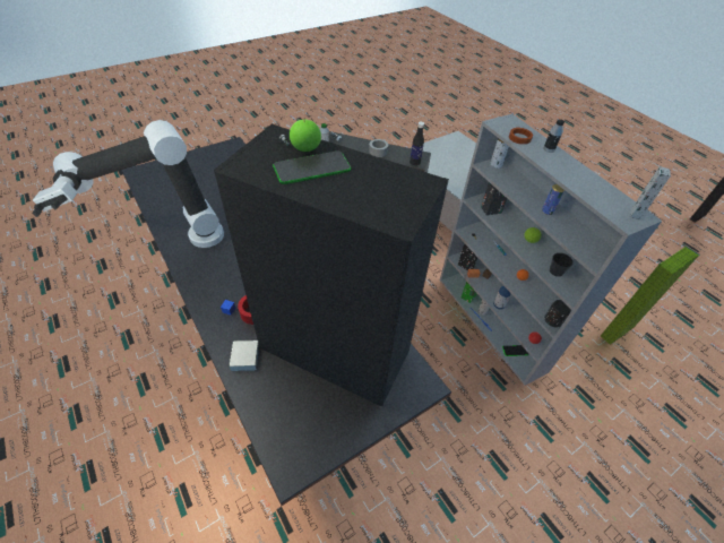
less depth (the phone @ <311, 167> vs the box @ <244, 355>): phone
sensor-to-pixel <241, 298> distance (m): 1.62
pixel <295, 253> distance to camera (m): 1.01
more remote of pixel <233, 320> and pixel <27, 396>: pixel <27, 396>
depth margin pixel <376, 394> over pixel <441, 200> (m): 0.35
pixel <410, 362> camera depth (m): 1.47
